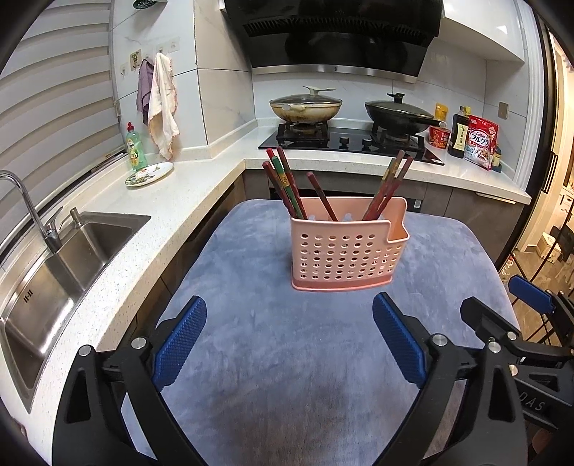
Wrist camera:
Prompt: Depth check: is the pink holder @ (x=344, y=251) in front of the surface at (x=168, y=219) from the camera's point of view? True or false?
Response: true

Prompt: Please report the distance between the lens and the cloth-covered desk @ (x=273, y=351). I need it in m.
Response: The depth is 0.28 m.

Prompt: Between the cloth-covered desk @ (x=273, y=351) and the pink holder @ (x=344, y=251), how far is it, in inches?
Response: About 7 in apart.

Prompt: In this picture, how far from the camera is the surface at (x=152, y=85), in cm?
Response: The surface at (x=152, y=85) sits about 55 cm away.

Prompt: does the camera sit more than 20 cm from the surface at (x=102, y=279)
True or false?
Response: true

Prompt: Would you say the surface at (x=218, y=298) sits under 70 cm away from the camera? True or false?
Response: true

